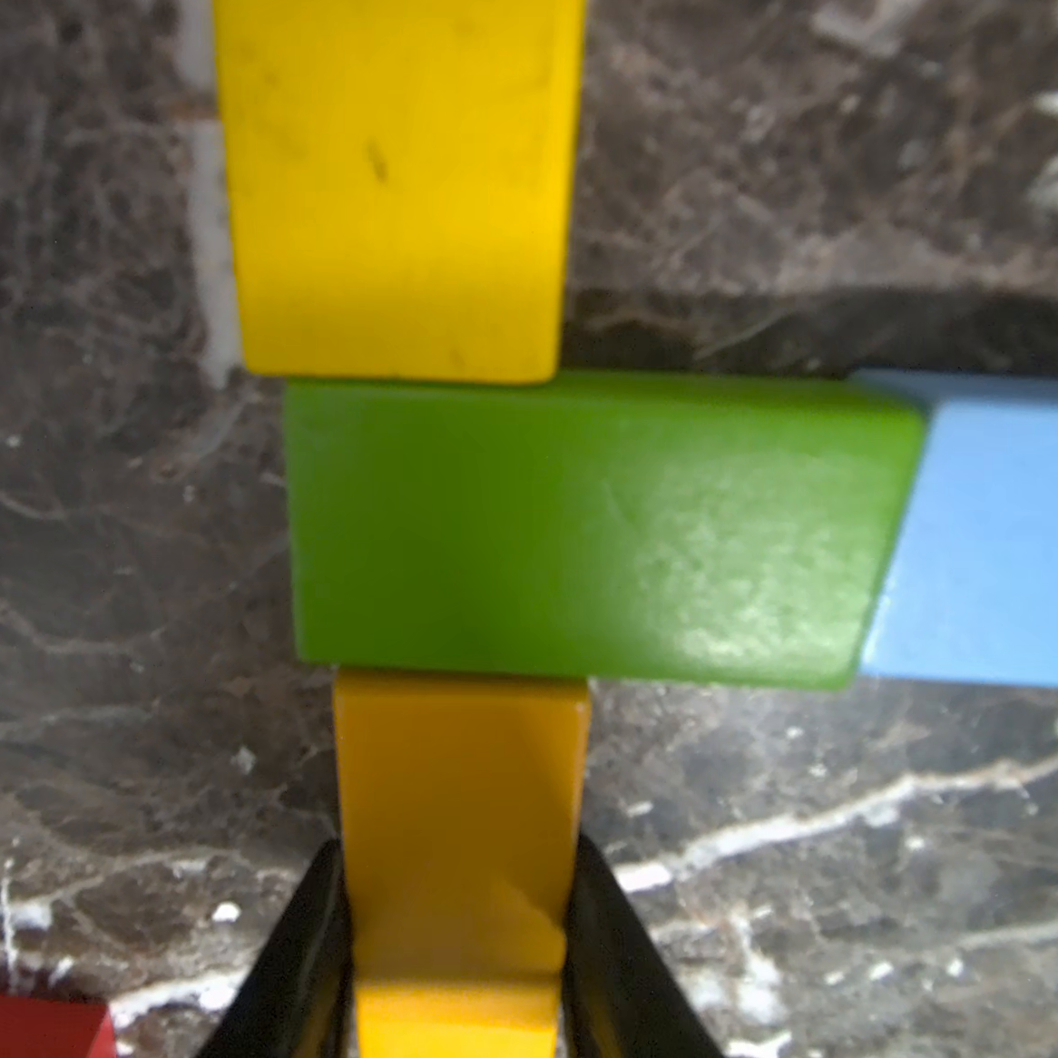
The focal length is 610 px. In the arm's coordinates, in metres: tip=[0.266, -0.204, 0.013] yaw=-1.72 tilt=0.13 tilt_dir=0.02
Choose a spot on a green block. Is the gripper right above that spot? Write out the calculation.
Green block: pixel (651, 526)
Where the gripper would land: (446, 862)
Error right in the picture ≈ 0.021 m
Error up in the picture ≈ 0.058 m
Picture right, in the arm's axes = (cos(yaw), sin(yaw)) = (cos(-1.72), sin(-1.72)) = (-0.149, -0.989)
Picture up, in the arm's axes = (-sin(yaw), cos(yaw)) = (0.989, -0.149)
Move = error right × picture right + error up × picture up = 0.021 × (-0.149, -0.989) + 0.058 × (0.989, -0.149) = (0.054, -0.029) m
Target = tip + move = (0.266, -0.204) + (0.054, -0.029) = (0.320, -0.233) m
Distance to move = √(0.054² + (-0.029)²) = 0.061 m
Lined up (within 0.02 m)? 0.061 ≥ 0.02, so no
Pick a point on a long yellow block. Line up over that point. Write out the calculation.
Long yellow block: pixel (397, 99)
Where the gripper would land: (446, 862)
Error right in the picture ≈ -0.004 m
Error up in the picture ≈ 0.092 m
Picture right, in the arm's axes = (cos(yaw), sin(yaw)) = (cos(-1.72), sin(-1.72)) = (-0.149, -0.989)
Picture up, in the arm's axes = (-sin(yaw), cos(yaw)) = (0.989, -0.149)
Move = error right × picture right + error up × picture up = -0.004 × (-0.149, -0.989) + 0.092 × (0.989, -0.149) = (0.092, -0.010) m
Target = tip + move = (0.266, -0.204) + (0.092, -0.010) = (0.358, -0.214) m
Distance to move = √(0.092² + (-0.010)²) = 0.093 m
Lined up to begin with (within 0.02 m)? 0.093 ≥ 0.02, so no
